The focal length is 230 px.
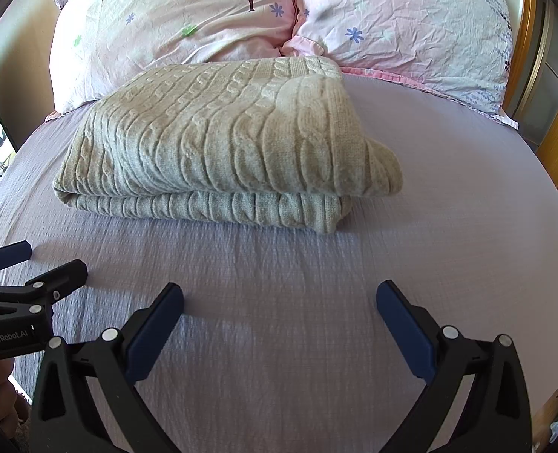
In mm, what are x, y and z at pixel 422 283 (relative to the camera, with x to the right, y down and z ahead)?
(112, 45, 153)

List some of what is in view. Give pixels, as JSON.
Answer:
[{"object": "lavender bed sheet", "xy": [282, 276]}, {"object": "beige cable-knit sweater", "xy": [222, 141]}]

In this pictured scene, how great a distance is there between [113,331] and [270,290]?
4.03 inches

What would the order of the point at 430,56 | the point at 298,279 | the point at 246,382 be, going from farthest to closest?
1. the point at 430,56
2. the point at 298,279
3. the point at 246,382

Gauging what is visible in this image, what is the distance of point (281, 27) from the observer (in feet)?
0.86

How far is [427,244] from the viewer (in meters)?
0.17

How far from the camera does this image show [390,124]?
0.24m

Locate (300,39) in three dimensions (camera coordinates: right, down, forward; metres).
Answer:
(0.033, -0.285, 0.270)

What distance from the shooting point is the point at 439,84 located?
0.27m

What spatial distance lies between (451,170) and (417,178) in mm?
61

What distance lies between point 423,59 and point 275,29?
23.6 cm

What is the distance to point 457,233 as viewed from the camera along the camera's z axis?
0.17 metres

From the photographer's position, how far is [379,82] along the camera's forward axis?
0.30 meters

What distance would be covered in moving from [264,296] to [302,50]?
1.117 ft

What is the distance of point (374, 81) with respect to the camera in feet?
0.98

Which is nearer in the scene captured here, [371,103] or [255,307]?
[255,307]

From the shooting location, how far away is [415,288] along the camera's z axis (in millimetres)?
151

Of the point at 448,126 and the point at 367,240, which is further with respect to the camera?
the point at 448,126
